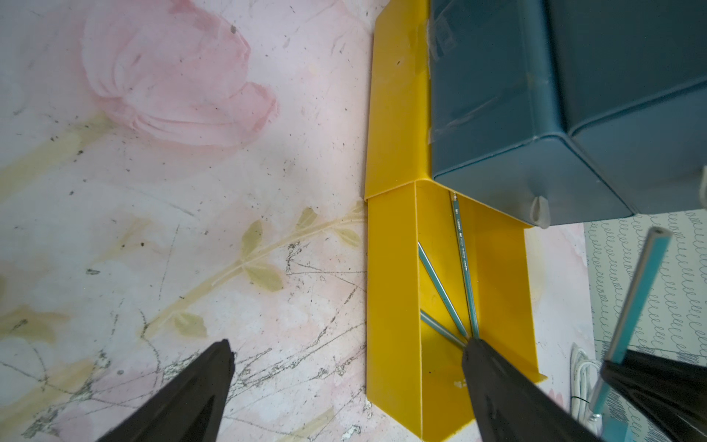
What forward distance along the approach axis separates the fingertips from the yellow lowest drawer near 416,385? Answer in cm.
4
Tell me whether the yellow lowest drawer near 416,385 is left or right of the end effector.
right
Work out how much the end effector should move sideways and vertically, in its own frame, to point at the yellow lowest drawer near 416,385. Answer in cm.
right 4, down 8
